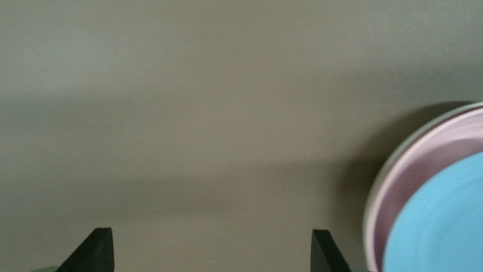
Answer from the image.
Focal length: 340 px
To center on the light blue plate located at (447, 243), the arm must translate right.
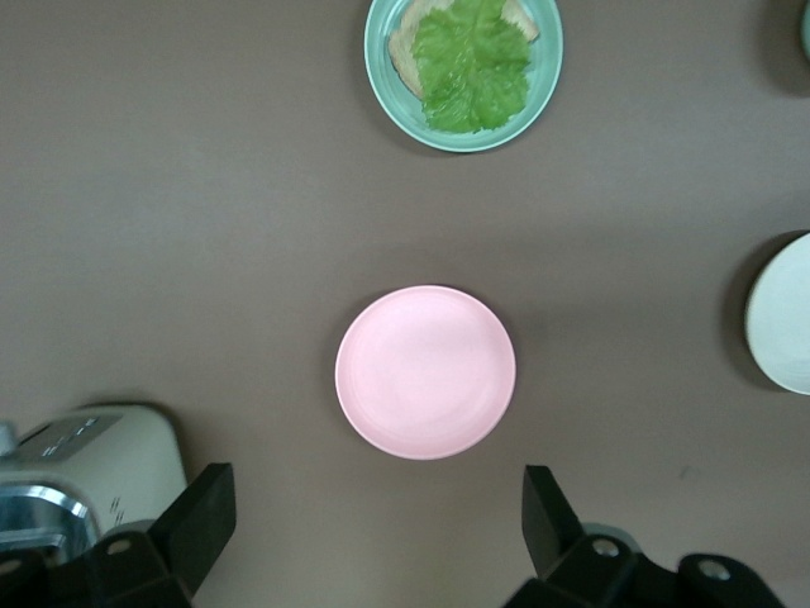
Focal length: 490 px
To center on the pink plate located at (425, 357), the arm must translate right.
